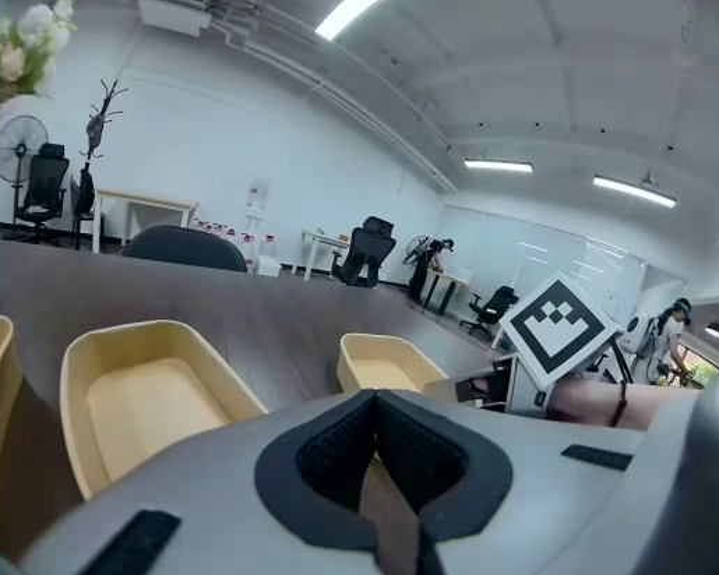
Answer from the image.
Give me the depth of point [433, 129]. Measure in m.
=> Roughly 2.95 m.
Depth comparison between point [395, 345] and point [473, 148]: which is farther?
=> Point [473, 148].
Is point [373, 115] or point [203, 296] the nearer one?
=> Point [203, 296].
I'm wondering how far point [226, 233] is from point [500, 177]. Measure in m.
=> Roughly 5.06 m.
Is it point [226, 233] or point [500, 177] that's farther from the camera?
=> Point [500, 177].
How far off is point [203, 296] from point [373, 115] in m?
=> Roughly 3.33 m.
